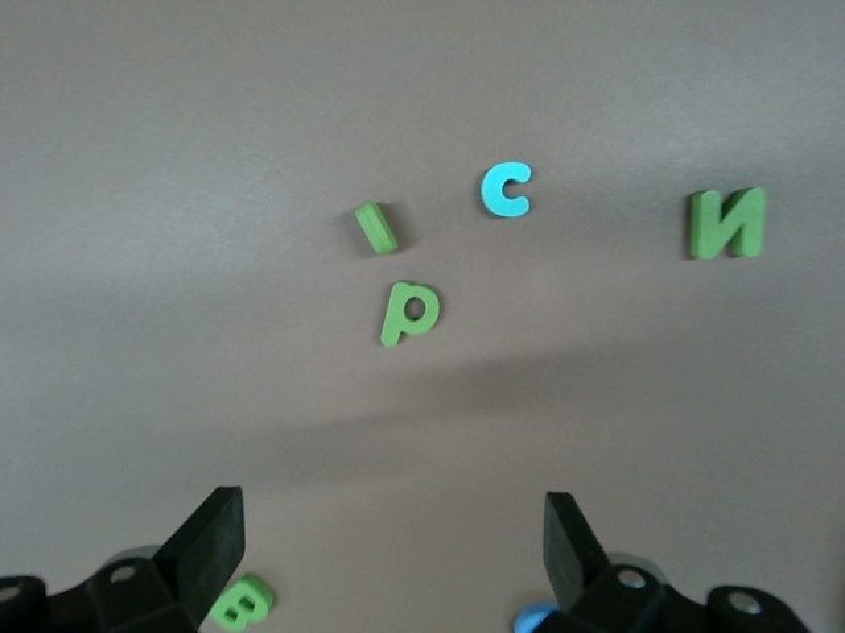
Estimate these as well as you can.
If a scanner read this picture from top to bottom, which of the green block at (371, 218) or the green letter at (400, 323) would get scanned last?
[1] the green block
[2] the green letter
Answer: 2
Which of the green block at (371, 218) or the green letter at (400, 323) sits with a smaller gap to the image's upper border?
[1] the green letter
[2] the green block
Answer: 2
